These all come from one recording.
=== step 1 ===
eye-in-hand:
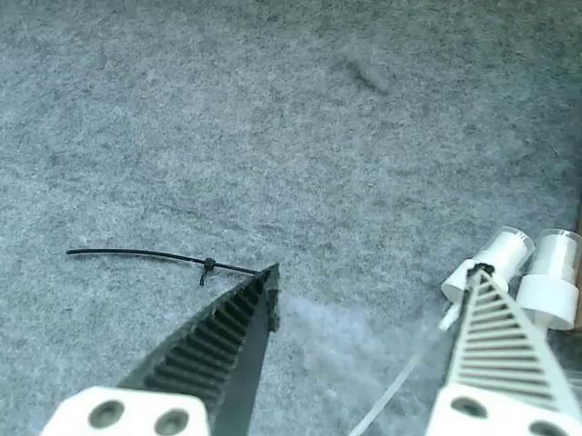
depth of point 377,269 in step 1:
20.0 cm.
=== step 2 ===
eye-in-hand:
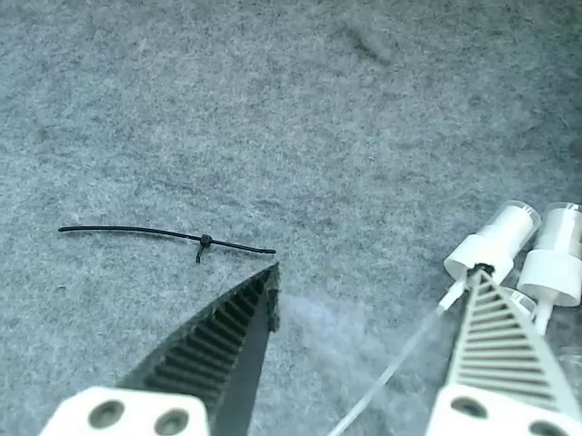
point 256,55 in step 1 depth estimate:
25.0 cm.
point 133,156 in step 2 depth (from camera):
21.8 cm.
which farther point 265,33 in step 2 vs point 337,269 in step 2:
Point 265,33 in step 2.
